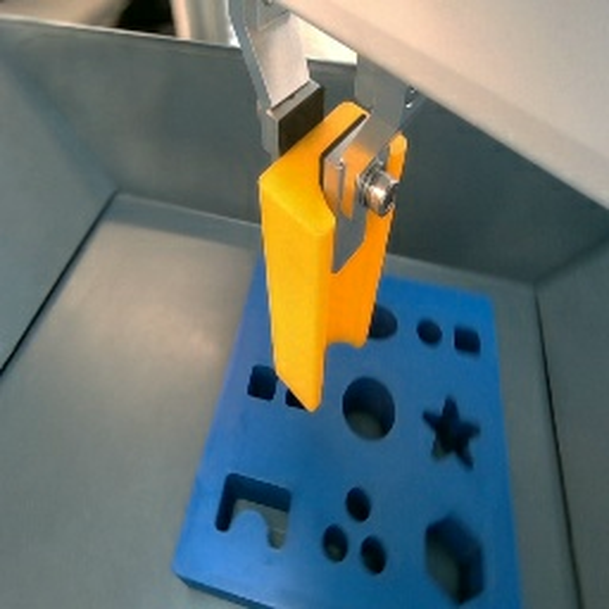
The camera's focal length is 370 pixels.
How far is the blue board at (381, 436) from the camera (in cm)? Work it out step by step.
Real size ≈ 22.9 cm
Edges: (210, 436), (503, 436)
Size in pixels = 503 − 210 = 293 px
Depth = focal length × real size ÷ size in pixels = 370 × 22.9 ÷ 293 = 28.9 cm
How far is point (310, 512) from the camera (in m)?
0.265
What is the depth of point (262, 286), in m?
0.360
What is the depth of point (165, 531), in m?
0.305
